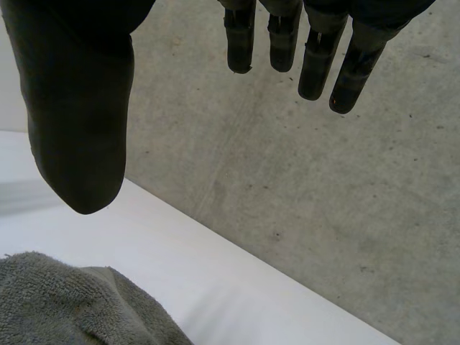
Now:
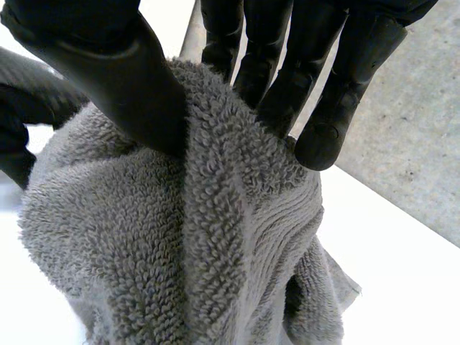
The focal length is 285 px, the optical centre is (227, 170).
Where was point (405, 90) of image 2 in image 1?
[262, 163]
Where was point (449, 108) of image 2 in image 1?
[296, 178]
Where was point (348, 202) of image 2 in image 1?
[226, 271]
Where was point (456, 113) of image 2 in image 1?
[300, 182]
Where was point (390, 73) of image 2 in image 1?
[250, 150]
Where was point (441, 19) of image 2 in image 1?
[279, 110]
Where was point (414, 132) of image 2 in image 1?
[274, 199]
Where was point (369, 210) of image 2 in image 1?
[245, 276]
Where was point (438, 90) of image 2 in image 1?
[286, 164]
